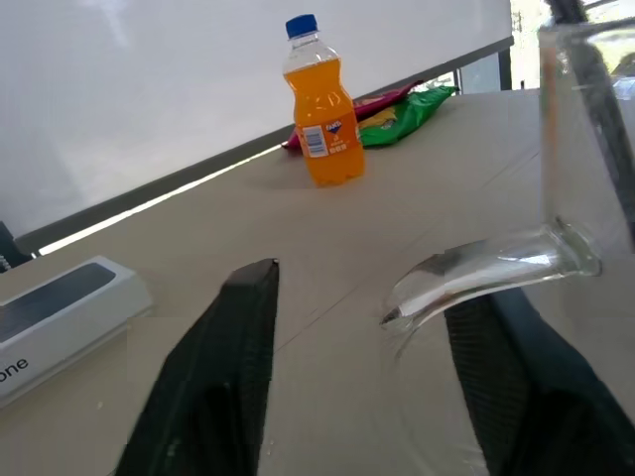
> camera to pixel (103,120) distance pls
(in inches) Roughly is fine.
Depth: 23 inches.
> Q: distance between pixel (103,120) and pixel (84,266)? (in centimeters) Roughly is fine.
Around 39 centimeters.
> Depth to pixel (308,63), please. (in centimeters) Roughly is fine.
It's 36 centimeters away.
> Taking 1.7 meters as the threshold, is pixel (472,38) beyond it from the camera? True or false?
false
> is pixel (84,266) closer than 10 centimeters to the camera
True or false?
false
